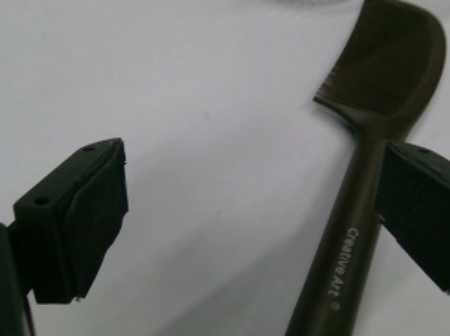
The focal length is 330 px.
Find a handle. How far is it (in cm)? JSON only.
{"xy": [326, 309], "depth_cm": 10.3}
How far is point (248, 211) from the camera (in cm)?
13.5
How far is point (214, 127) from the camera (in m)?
0.15
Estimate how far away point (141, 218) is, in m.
0.13
